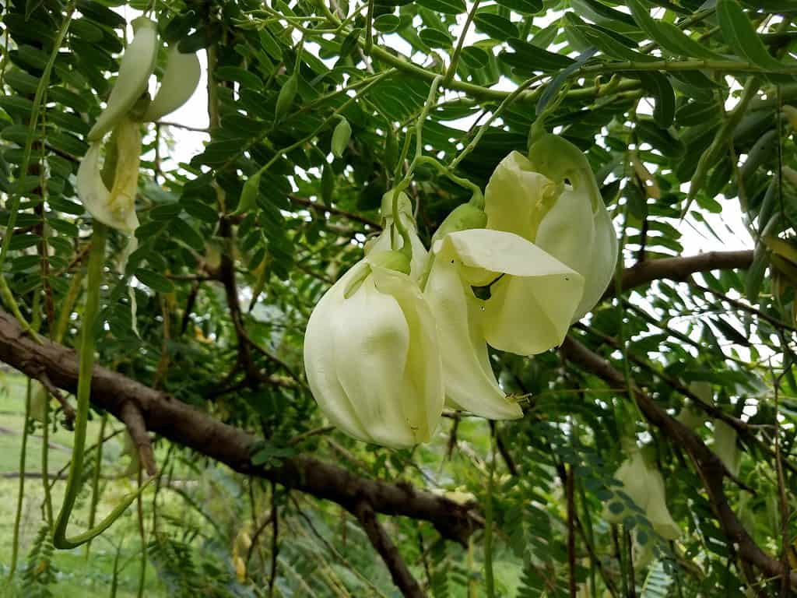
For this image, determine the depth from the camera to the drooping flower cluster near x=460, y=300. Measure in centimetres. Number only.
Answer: 46.1
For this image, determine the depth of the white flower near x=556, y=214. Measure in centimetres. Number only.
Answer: 47.8
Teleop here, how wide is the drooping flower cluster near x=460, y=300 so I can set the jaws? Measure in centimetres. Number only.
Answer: 13.8
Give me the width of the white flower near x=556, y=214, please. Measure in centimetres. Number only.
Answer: 4.6
